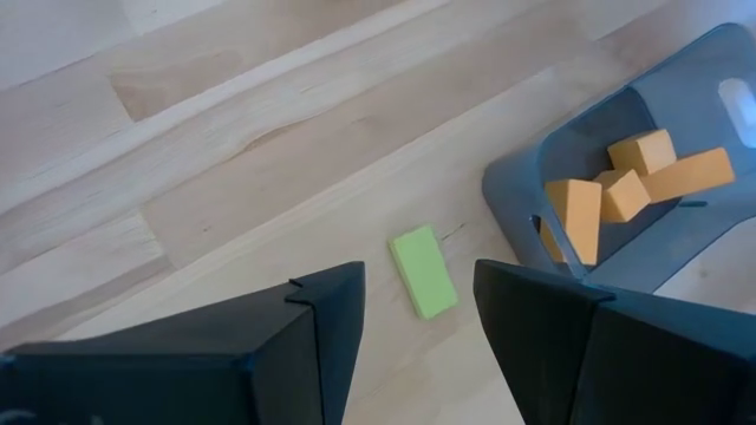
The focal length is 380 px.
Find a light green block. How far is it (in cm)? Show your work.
Pixel: (422, 274)
Endpoints: (409, 232), (439, 313)
Apparent size = sqrt((439 - 409)^2 + (313 - 232)^2) = 86 px
Physical size ≈ 6.2 cm
Distance from the camera = focal length * physical size / apparent size = 380 * 6.2 / 86 = 27.4 cm
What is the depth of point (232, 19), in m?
0.251
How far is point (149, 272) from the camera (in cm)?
23.4
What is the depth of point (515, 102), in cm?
30.9
